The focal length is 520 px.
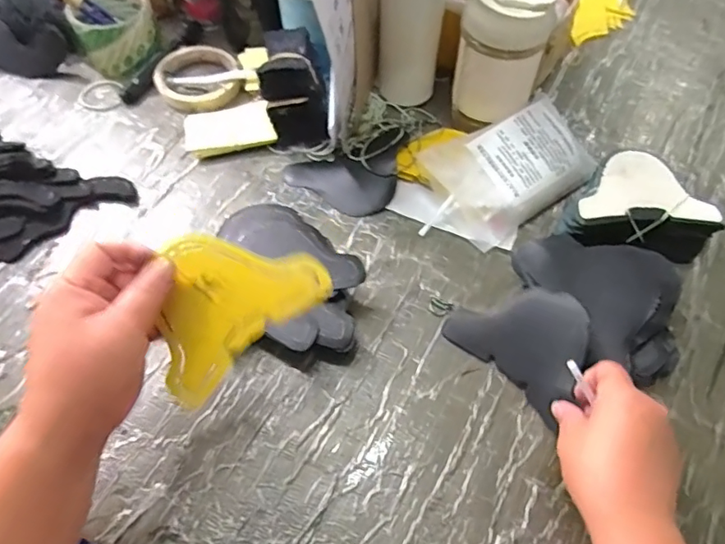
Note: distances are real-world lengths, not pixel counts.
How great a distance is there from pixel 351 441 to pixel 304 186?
271 millimetres

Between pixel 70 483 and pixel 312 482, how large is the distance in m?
0.160

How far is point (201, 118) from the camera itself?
58.6 centimetres

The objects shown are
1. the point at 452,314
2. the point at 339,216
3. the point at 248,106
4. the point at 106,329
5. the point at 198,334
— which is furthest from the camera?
the point at 248,106

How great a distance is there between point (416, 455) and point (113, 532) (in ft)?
0.735

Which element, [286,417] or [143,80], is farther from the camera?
[143,80]

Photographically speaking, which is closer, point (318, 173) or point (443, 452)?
point (443, 452)

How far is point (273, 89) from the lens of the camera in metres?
0.524

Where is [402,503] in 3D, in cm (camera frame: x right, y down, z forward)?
(3.0, 17.3, 38.1)

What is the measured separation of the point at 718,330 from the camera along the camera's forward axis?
0.446 meters

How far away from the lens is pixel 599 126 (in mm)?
580

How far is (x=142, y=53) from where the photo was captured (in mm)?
626

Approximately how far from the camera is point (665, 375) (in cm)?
42.8

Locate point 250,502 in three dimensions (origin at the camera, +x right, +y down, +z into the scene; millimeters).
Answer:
(-82, 170, 385)

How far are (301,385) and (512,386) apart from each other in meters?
0.177

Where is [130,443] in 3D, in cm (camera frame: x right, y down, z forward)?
(-17.8, 13.2, 41.0)

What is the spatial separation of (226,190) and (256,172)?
0.037 meters

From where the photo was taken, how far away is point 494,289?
1.579ft

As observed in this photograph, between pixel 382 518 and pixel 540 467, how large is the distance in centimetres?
12.9

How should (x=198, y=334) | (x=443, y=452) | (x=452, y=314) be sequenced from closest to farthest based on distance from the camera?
(x=198, y=334) → (x=443, y=452) → (x=452, y=314)

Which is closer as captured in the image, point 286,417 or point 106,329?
point 106,329

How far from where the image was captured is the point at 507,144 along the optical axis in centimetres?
50.9

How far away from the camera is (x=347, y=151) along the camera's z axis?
563mm
